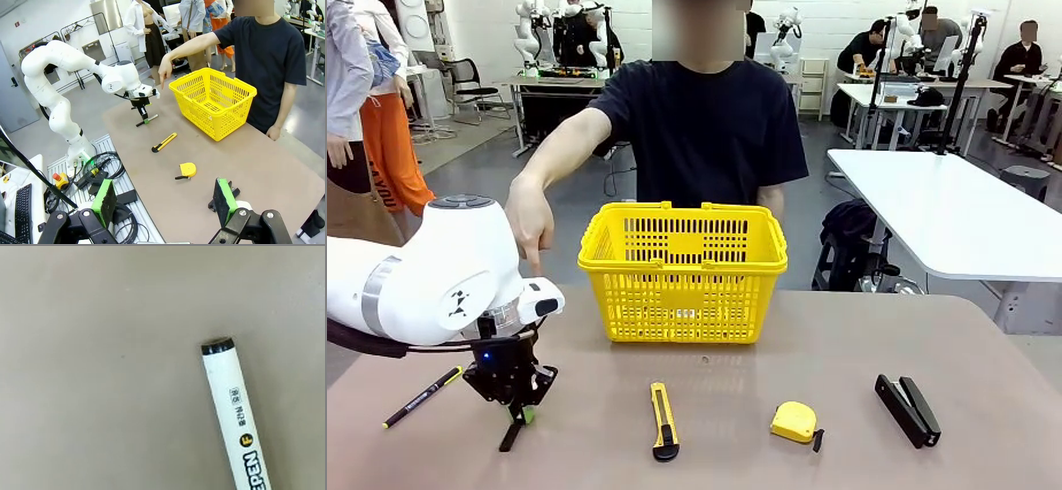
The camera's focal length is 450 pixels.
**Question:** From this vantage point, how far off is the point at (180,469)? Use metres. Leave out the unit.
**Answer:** 0.157

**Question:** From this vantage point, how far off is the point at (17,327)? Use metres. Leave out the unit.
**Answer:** 0.156

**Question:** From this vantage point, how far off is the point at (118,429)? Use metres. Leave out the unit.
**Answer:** 0.158

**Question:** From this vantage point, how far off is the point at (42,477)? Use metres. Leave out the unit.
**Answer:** 0.167

